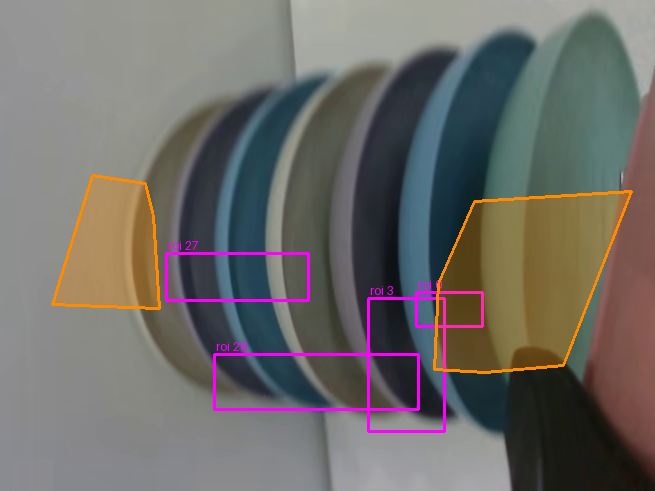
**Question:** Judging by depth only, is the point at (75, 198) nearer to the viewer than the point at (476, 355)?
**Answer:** no

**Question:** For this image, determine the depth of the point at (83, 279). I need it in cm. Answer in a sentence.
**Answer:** The distance from the camera to the point at (83, 279) is 40.3 cm.

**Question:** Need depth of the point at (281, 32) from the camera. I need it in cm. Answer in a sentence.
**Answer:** From where the picture was taken, the point at (281, 32) is about 52.0 cm away.

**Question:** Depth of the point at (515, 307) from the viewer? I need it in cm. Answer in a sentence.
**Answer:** Looking through the camera, the point at (515, 307) is about 24.4 cm away.

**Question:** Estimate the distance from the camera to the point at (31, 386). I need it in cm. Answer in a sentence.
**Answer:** Relative to the camera, the point at (31, 386) sits at a depth of 38.0 cm.

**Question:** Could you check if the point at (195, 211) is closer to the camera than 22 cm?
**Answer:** no

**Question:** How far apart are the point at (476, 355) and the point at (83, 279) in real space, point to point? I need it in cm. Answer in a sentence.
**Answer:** distance from the point at (476, 355) to the point at (83, 279) is roughly 25.6 cm

